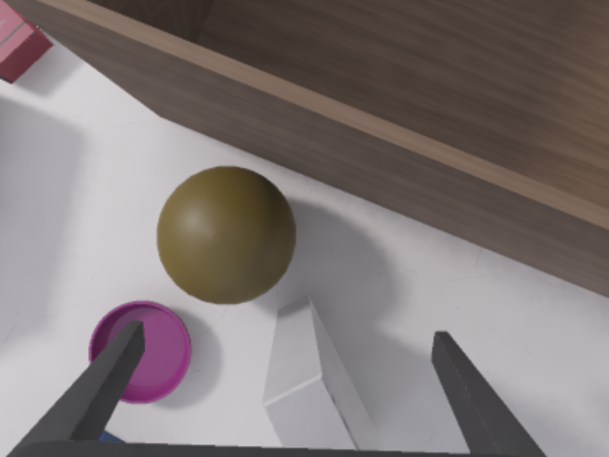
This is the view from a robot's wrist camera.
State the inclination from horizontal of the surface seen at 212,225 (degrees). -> 9°
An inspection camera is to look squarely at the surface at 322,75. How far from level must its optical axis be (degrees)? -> 90°
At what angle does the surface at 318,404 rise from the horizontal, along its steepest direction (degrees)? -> 0°
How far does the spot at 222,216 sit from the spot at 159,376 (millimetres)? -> 115 millimetres
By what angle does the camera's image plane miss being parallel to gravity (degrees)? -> 88°
